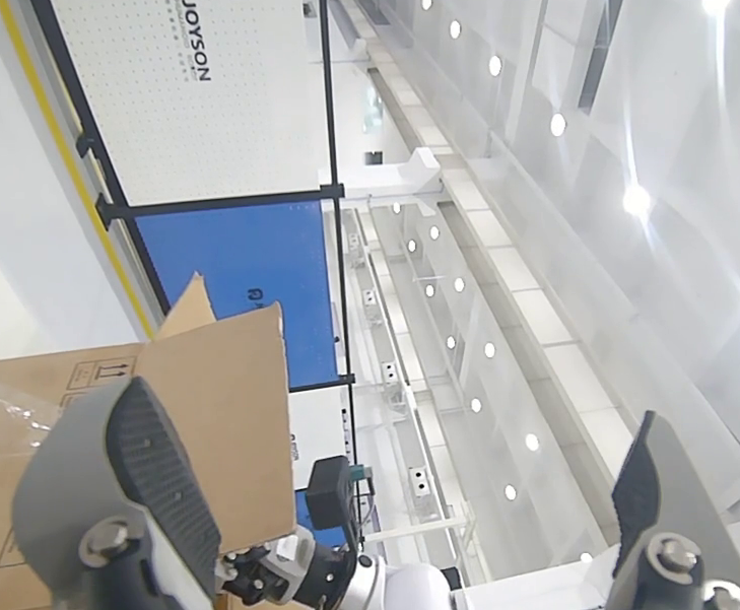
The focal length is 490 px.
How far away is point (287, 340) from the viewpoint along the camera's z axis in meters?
3.320

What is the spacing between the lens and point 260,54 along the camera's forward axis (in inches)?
86.11

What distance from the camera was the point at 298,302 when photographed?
313.6 centimetres

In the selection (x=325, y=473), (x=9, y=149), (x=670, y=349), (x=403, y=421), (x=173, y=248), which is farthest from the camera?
(x=403, y=421)

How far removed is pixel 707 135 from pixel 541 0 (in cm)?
249.4

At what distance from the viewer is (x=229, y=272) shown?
288.4 cm

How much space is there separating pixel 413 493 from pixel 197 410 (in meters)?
6.758

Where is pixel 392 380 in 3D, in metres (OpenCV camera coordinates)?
(0.354, 1.156, 7.469)

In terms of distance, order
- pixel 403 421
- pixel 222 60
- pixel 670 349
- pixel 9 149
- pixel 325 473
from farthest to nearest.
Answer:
pixel 403 421 → pixel 670 349 → pixel 222 60 → pixel 9 149 → pixel 325 473

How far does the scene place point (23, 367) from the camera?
417mm

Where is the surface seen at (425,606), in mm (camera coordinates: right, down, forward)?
(50, 277, 405)

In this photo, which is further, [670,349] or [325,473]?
[670,349]

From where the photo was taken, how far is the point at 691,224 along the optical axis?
4078mm

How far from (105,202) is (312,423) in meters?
2.190

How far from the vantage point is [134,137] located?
7.511 feet

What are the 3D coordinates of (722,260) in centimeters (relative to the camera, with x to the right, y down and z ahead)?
(283.5, -38.1, 380.4)

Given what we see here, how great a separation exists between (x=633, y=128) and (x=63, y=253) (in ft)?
15.316

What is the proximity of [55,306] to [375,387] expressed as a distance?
581.0 cm

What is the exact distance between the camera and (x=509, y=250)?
643.5 cm

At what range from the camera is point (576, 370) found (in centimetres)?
527.6

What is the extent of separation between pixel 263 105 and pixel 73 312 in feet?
3.937

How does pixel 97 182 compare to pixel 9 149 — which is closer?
pixel 9 149

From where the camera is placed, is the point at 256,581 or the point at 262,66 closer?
the point at 256,581
